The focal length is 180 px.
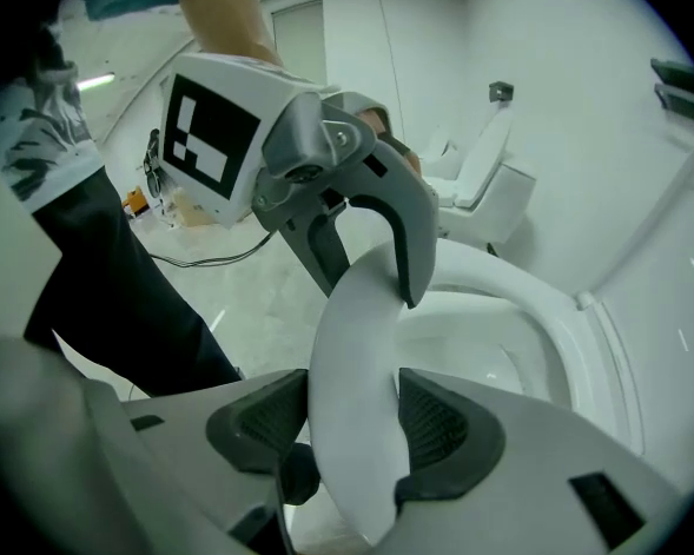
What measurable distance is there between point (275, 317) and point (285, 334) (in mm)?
104

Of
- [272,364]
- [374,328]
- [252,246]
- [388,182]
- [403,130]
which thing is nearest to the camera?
[388,182]

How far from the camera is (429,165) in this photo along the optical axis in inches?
49.38

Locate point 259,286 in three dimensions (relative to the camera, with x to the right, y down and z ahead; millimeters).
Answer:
(-460, 48, 894)

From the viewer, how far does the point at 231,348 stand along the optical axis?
2.205 ft

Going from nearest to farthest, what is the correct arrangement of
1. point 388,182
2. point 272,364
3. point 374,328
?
point 388,182 < point 374,328 < point 272,364

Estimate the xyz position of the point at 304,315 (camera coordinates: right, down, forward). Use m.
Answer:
(-0.185, 0.164, 0.760)

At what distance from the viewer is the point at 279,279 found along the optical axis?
3.014ft

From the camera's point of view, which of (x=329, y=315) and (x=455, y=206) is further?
(x=455, y=206)

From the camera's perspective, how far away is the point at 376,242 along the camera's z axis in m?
1.114

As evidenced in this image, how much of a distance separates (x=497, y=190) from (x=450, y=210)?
0.195 meters

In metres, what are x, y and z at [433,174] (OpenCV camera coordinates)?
(0.712, -0.865, 1.297)

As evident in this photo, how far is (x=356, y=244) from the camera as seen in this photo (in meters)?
1.111

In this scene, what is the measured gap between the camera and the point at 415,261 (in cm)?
10.9

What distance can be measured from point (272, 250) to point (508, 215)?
1240 mm

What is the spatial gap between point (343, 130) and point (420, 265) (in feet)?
0.284

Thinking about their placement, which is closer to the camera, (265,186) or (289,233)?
(265,186)

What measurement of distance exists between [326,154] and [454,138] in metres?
1.846

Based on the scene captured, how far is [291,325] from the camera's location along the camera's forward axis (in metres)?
0.726

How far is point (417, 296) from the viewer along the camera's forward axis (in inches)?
4.83

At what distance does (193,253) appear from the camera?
116.5cm

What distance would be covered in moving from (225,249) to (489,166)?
5.108 ft

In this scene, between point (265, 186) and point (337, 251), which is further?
point (337, 251)
